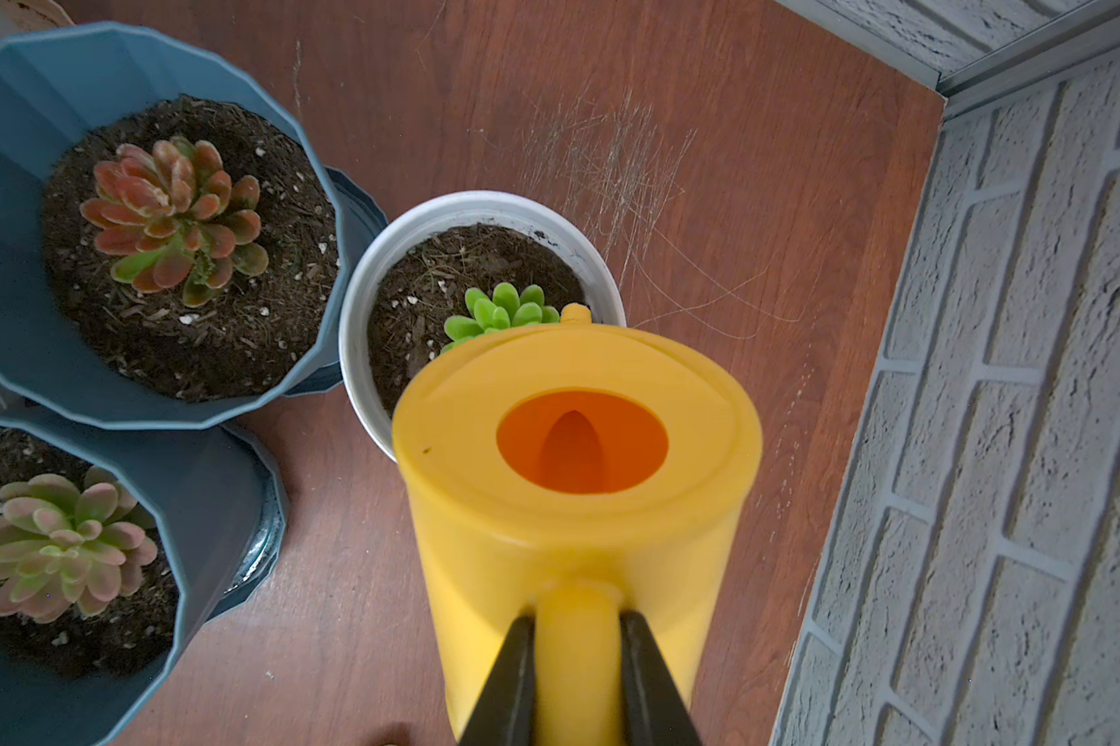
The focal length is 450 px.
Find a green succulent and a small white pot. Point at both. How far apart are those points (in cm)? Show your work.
Green succulent: pixel (510, 310), depth ≈ 22.1 cm
Small white pot: pixel (466, 208), depth ≈ 20.5 cm
Offset in the image plane ≈ 4.5 cm
Depth offset = 22.1 - 20.5 = 1.6 cm
Straight-line distance = sqrt(offset in the image plane^2 + depth offset^2) = sqrt(4.5^2 + 1.6^2) = 4.8 cm
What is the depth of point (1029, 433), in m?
0.328
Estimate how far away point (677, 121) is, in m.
0.342
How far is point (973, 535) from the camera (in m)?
0.350
